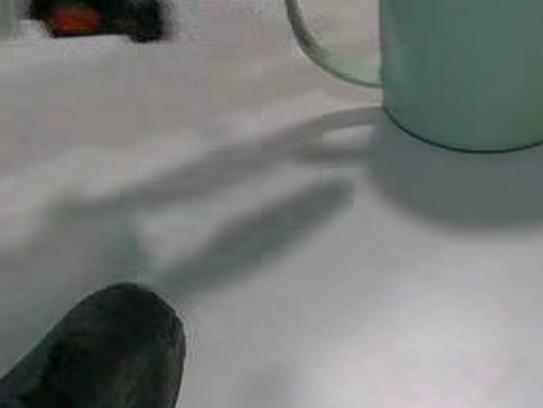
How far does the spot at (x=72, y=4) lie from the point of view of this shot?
I'd say 22.0 cm.
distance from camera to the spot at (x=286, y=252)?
Roughly 25.7 cm from the viewpoint.
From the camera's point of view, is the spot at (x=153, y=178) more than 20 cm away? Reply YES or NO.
YES
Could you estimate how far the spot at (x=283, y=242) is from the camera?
Roughly 26.1 cm from the viewpoint.
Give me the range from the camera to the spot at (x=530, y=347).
Its depth is about 21.4 cm.
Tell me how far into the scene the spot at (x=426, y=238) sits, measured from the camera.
Maybe 25.3 cm.
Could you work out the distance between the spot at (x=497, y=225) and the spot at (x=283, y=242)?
About 7.1 cm, straight-line.
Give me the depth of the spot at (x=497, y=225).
25.4 cm or so.
